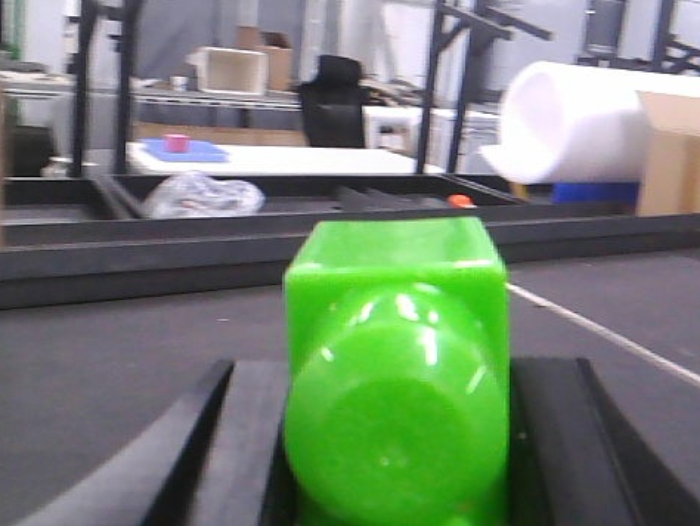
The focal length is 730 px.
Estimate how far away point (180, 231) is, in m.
1.328
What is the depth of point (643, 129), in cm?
181.4
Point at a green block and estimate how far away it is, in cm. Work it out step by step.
Location: (395, 305)
Opposite edges: (285, 410), (509, 398)
Size in pixels = sqrt((509 - 285)**2 + (410 - 398)**2) = 224 px
True size ~ 3.1 cm
Distance from the camera = focal length * true size / size in pixels = 730 * 3.1 / 224 = 10.1 cm
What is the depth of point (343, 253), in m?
0.119
